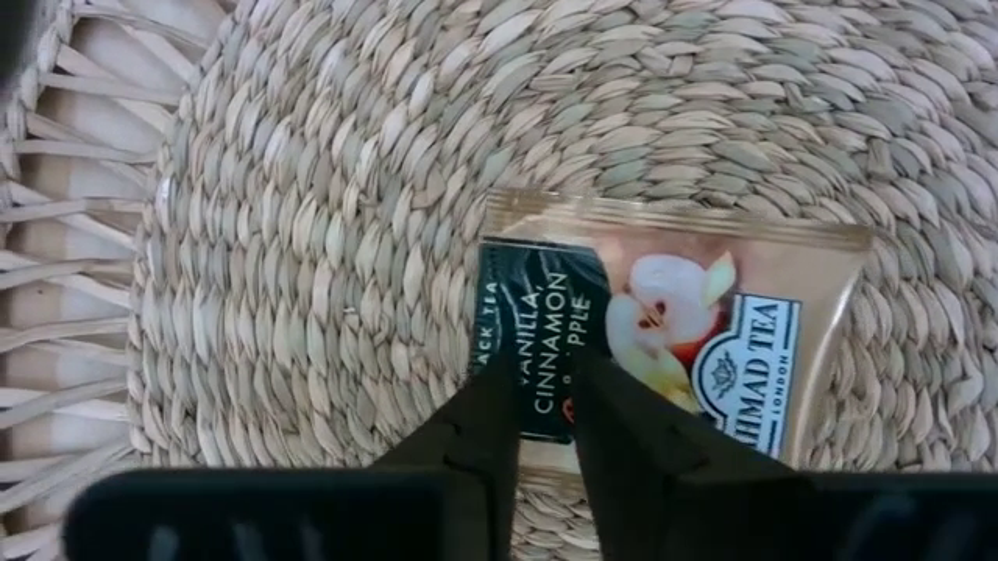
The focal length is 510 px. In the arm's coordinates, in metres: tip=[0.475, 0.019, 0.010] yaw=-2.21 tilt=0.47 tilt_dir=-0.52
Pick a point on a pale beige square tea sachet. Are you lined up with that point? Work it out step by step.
Pale beige square tea sachet: pixel (671, 343)
Spot straight below the gripper: (548, 372)
Gap right in the image: about 0.027 m
Gap up in the image: about 0.006 m
Image right, in the arm's axes = (cos(yaw), sin(yaw)) = (cos(-2.21), sin(-2.21)) = (-0.597, -0.803)
Image up, in the arm's axes = (-sin(yaw), cos(yaw)) = (0.803, -0.597)
Move = gap right * image right + gap up * image up = 0.027 * (-0.597, -0.803) + 0.006 * (0.803, -0.597) = (-0.011, -0.025) m
Target = tip + move = (0.475, 0.019) + (-0.011, -0.025) = (0.464, -0.006) m
Length of the move = sqrt((-0.011)^2 + (-0.025)^2) = 0.027 m
Lined up (within 0.02 m)? 0.027 >= 0.02, so no
